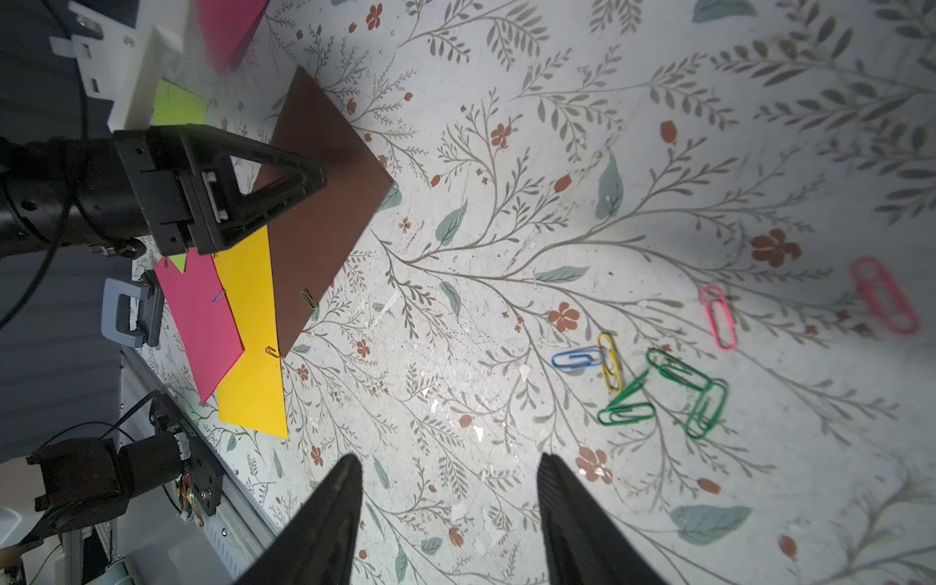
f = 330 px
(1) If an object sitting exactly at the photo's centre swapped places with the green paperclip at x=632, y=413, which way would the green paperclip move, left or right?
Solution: left
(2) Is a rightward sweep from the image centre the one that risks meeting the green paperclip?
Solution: yes
